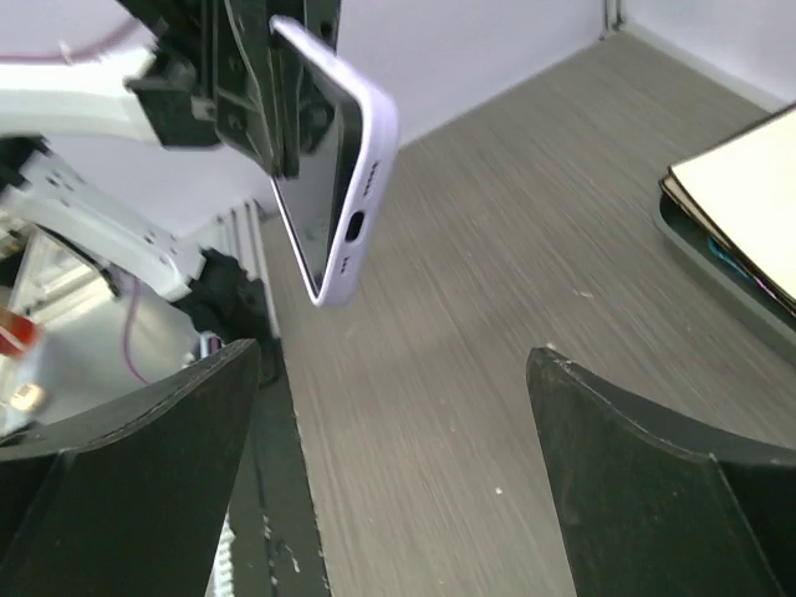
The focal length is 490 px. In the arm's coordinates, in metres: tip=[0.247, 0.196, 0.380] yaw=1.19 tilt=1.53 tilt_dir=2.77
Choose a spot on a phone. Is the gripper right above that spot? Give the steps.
Phone: at (346, 117)
Where the gripper would land: (529, 558)
Offset right in the image ~ 0.004 m
Offset up in the image ~ 0.049 m
Image right, in the arm's axes = (cos(yaw), sin(yaw)) = (cos(1.19), sin(1.19)) = (0.372, 0.928)
Image up, in the arm's axes = (-sin(yaw), cos(yaw)) = (-0.928, 0.372)
Move = offset right * image right + offset up * image up = 0.004 * (0.372, 0.928) + 0.049 * (-0.928, 0.372) = (-0.044, 0.022) m
Goal = tip + move = (0.247, 0.196) + (-0.044, 0.022) = (0.203, 0.218) m
Length of the move = sqrt((-0.044)**2 + 0.022**2) = 0.049 m
Lined up (within 0.02 m)? 0.049 >= 0.02, so no
